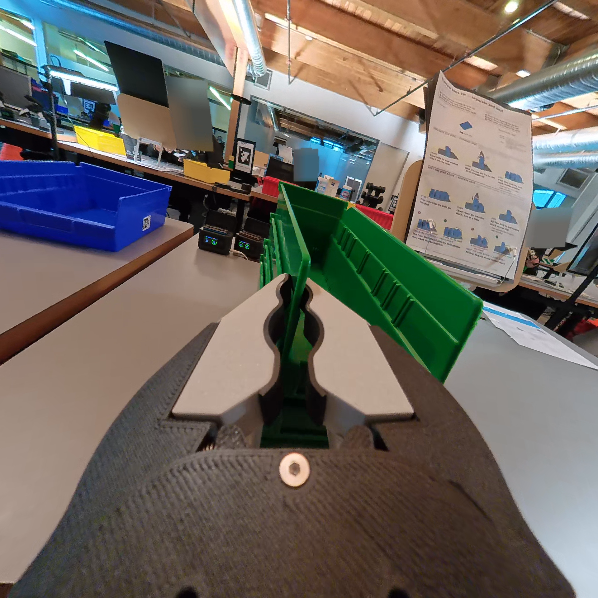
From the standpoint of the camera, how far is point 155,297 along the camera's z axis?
1.289 ft

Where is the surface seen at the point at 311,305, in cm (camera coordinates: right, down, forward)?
(0.5, 0.3, 10.5)

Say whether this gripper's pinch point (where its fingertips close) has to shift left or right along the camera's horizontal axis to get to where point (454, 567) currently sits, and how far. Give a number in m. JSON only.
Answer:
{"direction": "right", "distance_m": 0.024}

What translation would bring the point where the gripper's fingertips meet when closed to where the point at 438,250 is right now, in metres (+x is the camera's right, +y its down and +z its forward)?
(0.305, -0.092, 0.397)

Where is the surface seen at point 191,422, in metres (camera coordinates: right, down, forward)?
(-0.027, 0.031, 0.063)

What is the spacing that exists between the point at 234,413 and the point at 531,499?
375mm

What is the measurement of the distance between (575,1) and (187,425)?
180.25 inches

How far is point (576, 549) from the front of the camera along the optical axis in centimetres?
23.0

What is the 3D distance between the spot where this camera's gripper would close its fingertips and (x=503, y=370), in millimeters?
566

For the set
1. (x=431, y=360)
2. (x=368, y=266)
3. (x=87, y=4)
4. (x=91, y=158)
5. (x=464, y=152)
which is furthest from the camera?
(x=87, y=4)

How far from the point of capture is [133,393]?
0.799 ft

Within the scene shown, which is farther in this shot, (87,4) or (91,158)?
(87,4)

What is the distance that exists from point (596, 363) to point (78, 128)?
9.145 ft

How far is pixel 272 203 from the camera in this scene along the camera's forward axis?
6.436 feet

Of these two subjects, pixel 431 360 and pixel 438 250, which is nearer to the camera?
pixel 431 360

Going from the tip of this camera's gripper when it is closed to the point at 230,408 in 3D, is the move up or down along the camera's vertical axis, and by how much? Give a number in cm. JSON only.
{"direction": "down", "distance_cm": 4.3}

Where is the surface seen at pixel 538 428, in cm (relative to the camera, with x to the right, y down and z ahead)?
(35.4, 19.1, 37.1)

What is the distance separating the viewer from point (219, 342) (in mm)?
86

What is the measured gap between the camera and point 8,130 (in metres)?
1.545

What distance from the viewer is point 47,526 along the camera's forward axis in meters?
0.153

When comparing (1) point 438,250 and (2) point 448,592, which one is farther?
(1) point 438,250

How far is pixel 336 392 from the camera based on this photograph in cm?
7.0

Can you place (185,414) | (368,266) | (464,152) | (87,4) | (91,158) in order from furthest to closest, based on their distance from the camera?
(87,4), (91,158), (464,152), (368,266), (185,414)

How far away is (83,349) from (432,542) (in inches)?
13.54

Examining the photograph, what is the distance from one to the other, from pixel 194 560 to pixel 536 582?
54mm

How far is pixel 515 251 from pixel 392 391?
2.316ft

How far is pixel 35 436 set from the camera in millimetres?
191
